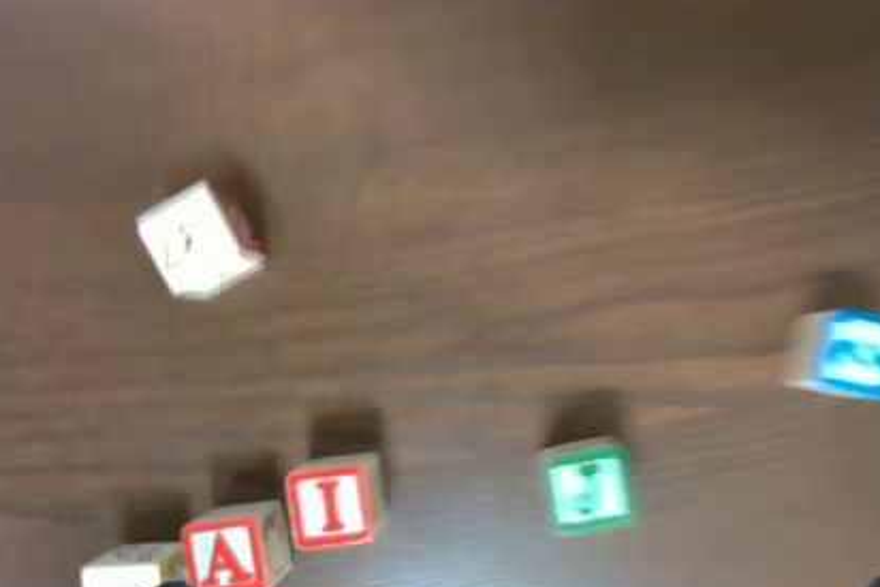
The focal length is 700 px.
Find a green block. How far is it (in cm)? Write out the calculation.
Location: (586, 470)
Endpoints: (581, 443), (596, 530)
Apparent size = √((596 - 581)² + (530 - 443)²) = 88 px
True size ≈ 3.3 cm
Depth = focal length × true size / apparent size = 700 × 3.3 / 88 = 26.2 cm
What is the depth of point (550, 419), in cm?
29.4
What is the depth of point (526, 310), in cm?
29.2
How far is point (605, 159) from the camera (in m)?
0.290
